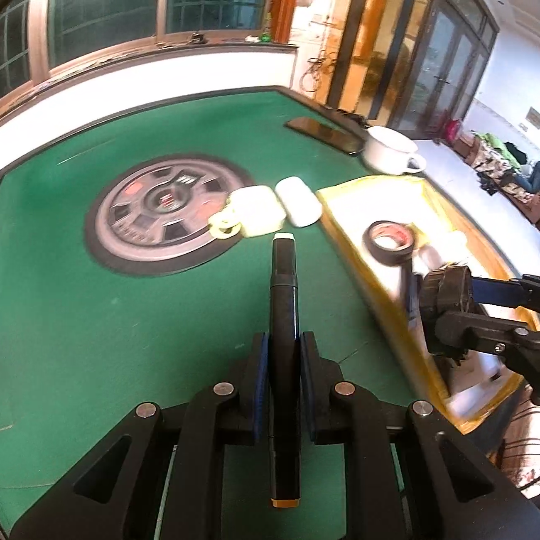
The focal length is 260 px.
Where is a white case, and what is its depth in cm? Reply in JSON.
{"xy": [299, 200], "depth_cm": 27.1}
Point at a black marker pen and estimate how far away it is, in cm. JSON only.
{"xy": [282, 307], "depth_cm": 12.6}
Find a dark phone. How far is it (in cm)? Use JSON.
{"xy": [324, 133], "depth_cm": 43.1}
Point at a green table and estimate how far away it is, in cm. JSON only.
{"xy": [66, 311], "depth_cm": 18.0}
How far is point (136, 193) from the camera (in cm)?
28.1
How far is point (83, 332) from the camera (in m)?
0.175
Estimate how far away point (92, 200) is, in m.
0.268
